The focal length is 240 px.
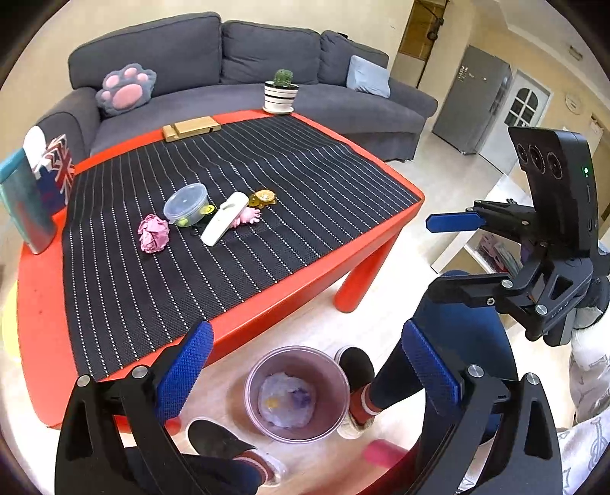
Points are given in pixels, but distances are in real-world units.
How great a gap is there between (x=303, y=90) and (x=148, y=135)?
2.868 ft

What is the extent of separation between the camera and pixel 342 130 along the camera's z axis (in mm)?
1015

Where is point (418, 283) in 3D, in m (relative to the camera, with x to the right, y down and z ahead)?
(0.473, 0.109, 0.915)

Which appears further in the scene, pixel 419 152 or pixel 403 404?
pixel 419 152

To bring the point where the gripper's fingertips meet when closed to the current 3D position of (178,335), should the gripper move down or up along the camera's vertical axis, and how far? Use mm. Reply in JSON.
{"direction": "down", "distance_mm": 35}

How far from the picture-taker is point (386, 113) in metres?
1.150

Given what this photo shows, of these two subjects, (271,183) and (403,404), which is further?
(403,404)

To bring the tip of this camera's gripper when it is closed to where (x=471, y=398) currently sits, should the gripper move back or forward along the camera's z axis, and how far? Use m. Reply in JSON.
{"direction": "back", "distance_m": 0.081}

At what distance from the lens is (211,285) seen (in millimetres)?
219

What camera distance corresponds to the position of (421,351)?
3.38 inches

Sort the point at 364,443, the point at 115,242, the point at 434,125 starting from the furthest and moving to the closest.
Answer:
the point at 434,125 → the point at 364,443 → the point at 115,242

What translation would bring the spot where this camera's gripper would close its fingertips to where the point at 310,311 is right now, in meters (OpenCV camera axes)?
(0.009, 0.137, 0.613)

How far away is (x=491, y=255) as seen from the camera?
30.76 inches

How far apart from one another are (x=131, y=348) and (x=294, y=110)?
0.930 m

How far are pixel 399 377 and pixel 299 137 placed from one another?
52.8 cm

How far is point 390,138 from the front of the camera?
1.356m

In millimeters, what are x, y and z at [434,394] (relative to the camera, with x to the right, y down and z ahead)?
(49, 52, 69)

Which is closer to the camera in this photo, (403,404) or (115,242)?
(115,242)

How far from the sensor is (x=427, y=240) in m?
1.110

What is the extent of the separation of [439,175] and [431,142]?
3.548ft

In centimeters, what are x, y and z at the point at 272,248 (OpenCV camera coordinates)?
(-4.0, -1.1, 26.3)

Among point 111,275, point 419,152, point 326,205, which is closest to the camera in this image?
point 111,275

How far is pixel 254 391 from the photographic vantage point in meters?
0.476

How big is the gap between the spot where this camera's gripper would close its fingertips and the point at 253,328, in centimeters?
10.9

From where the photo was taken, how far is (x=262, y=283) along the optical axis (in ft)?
0.766

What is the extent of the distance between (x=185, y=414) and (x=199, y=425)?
65 mm

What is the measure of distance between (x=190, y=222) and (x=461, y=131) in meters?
3.695
